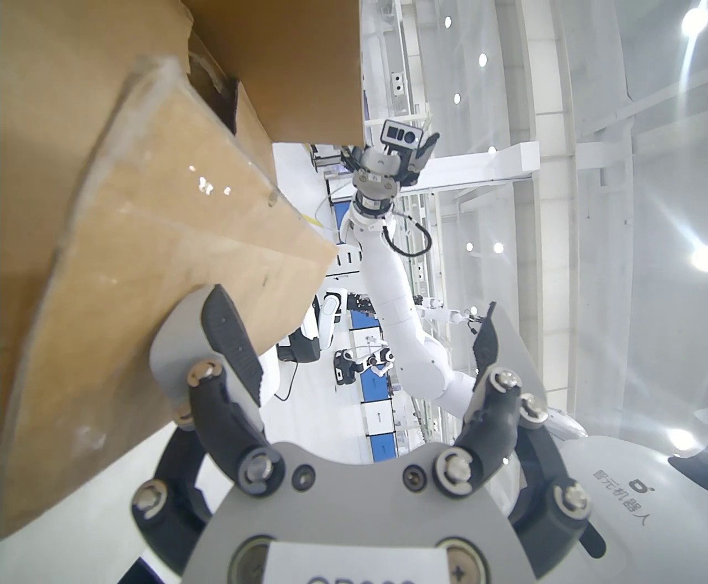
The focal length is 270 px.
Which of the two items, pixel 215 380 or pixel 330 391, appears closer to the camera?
pixel 215 380

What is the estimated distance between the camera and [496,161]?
493.1 centimetres

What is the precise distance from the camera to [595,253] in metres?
4.315

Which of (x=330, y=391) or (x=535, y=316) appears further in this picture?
(x=535, y=316)

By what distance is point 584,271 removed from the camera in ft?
14.969

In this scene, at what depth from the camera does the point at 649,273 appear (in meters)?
3.534

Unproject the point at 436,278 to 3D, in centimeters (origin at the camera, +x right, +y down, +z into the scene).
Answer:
(200.0, -35.6, 707.2)

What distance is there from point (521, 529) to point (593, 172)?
19.041ft

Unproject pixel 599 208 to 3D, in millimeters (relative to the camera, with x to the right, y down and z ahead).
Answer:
(3860, -1362, 4093)

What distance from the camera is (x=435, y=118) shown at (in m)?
5.652

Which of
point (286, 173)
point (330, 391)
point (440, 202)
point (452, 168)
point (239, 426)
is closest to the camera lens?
point (239, 426)

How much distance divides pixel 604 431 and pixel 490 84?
683.2 centimetres

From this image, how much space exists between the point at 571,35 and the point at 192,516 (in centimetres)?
651.0

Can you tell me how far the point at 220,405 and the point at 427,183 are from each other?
579.8 cm

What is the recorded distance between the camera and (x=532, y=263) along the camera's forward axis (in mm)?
5083

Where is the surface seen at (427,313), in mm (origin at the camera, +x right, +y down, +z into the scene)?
(515, 173, 2080)

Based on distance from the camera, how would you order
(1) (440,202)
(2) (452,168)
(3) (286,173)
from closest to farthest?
(3) (286,173), (2) (452,168), (1) (440,202)

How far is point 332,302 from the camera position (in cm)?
231.8

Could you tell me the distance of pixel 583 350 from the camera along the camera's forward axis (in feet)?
15.858

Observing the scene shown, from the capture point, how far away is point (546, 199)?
4491 mm

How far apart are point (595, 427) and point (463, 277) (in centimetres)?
407.8

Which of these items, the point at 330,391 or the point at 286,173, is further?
the point at 330,391

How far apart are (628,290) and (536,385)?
558.3 centimetres
